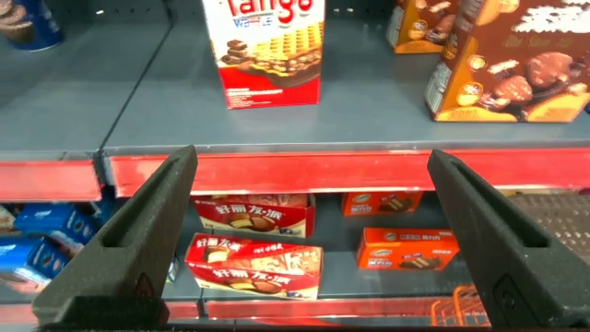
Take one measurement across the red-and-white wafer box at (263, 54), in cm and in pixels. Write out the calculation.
Physical size ~ 9.8 cm
Edges: (214, 54), (322, 54)
Size in pixels = 322 - 214 = 108 px
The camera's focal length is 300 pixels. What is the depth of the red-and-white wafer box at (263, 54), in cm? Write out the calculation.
Distance from the camera = focal length * physical size / size in pixels = 300 * 9.8 / 108 = 27.2 cm
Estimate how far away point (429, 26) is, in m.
0.370
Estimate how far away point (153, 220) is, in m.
0.083
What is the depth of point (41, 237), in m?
0.526
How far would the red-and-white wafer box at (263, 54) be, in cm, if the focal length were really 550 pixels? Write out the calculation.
Distance from the camera = focal length * physical size / size in pixels = 550 * 9.8 / 108 = 49.9 cm
